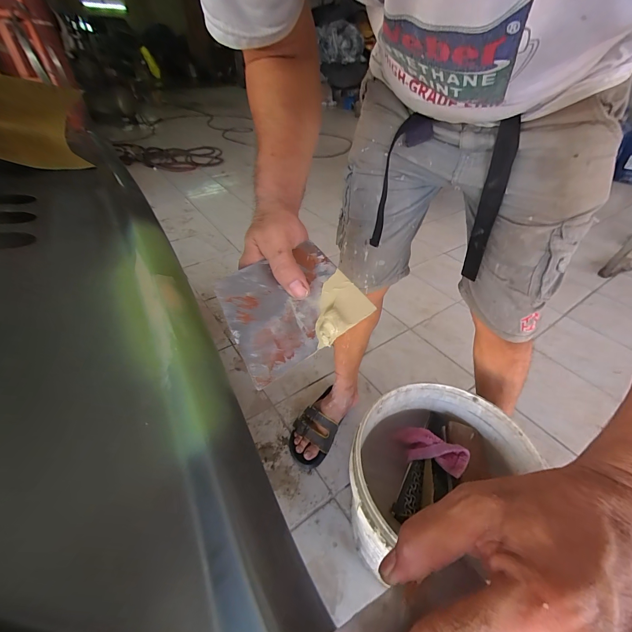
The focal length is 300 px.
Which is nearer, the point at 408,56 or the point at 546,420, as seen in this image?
the point at 408,56

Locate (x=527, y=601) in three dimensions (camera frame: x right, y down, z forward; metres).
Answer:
(0.080, 0.108, 0.116)

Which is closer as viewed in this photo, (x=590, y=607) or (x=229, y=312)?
(x=590, y=607)

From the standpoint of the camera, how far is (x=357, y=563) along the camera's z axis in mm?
636

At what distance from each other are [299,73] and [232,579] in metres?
0.478

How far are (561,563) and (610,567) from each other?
0.019 meters

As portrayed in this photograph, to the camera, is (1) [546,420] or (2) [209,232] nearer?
(1) [546,420]

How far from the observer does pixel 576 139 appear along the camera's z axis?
1.320 feet

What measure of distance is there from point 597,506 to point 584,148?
464 millimetres

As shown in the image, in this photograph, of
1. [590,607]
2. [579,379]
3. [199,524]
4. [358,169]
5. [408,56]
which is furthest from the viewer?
[579,379]

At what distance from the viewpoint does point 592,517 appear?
138 millimetres

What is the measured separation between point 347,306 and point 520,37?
0.776ft

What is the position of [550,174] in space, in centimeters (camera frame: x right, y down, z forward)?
(32.9, -19.9, 42.8)

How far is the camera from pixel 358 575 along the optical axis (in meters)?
0.621

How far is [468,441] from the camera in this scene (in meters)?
0.579

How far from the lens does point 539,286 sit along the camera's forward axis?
502mm

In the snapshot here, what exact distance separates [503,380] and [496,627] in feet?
1.961

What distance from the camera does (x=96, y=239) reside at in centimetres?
37.2

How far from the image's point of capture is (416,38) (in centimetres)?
25.1

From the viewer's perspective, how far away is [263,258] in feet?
0.941

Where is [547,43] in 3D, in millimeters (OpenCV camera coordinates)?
(167, -196, 220)

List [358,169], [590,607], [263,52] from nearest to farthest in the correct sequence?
1. [590,607]
2. [263,52]
3. [358,169]

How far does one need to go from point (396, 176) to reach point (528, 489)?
48.4cm
